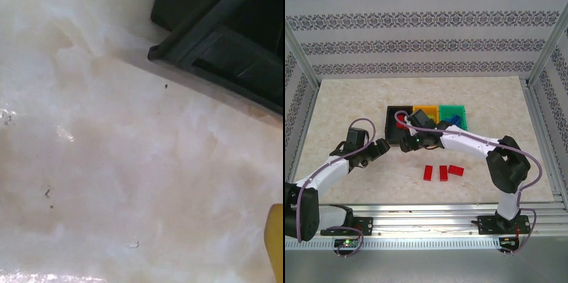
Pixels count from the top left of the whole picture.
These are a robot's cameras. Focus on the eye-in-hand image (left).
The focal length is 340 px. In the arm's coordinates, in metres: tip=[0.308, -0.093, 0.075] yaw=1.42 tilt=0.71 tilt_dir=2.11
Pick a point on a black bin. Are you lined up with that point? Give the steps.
Black bin: at (254, 60)
Spot straight below the gripper: (45, 172)
Error right in the picture ≈ 0.076 m
Error up in the picture ≈ 0.049 m
Picture right, in the arm's axes = (cos(yaw), sin(yaw)) = (cos(1.42), sin(1.42)) = (0.150, 0.989)
Picture up, in the arm's axes = (-sin(yaw), cos(yaw)) = (-0.989, 0.150)
Move = error right × picture right + error up × picture up = 0.076 × (0.150, 0.989) + 0.049 × (-0.989, 0.150) = (-0.037, 0.083) m
Goal = tip + move = (0.308, -0.093) + (-0.037, 0.083) = (0.271, -0.010) m
Length of the move = √((-0.037)² + 0.083²) = 0.091 m
Lined up (within 0.02 m)? 0.091 ≥ 0.02, so no
